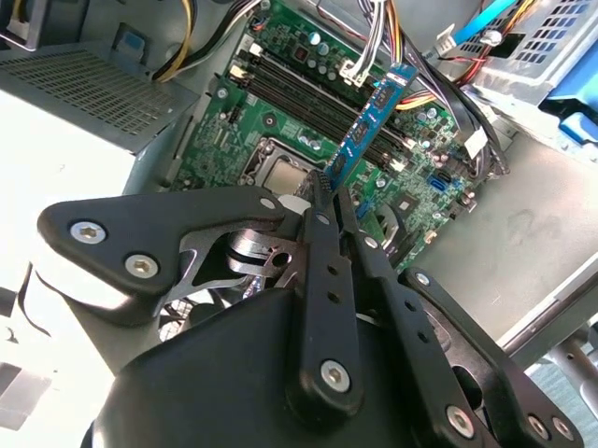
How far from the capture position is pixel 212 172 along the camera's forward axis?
330 millimetres

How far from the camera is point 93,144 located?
0.561 ft

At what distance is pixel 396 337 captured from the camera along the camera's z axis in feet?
0.280

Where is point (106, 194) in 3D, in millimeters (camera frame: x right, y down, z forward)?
(-96, -13, 184)

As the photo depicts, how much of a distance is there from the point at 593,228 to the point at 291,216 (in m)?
0.215

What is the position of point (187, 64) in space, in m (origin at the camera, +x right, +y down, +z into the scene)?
(-0.083, -0.118, 0.277)

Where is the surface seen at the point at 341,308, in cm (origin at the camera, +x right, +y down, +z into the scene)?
(1.0, 2.0, 8.4)

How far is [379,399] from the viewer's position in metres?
0.073

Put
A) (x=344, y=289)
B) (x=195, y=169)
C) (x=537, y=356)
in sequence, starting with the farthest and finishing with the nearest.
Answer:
(x=195, y=169), (x=537, y=356), (x=344, y=289)

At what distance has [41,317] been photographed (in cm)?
7.6

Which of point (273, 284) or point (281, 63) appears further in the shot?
point (281, 63)

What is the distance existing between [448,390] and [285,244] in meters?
0.064

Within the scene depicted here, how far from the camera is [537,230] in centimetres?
26.8

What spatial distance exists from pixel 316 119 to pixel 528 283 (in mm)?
199

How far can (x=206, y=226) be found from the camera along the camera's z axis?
95 millimetres

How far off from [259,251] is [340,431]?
0.207 feet

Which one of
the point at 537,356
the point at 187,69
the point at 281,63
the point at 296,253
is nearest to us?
the point at 296,253

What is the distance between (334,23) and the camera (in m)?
0.282

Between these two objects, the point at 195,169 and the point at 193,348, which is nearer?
the point at 193,348

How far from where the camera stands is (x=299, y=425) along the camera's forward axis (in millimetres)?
62

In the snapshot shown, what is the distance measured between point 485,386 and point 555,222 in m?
0.214

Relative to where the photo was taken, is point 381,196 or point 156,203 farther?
point 381,196

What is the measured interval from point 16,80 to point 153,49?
5.47 inches
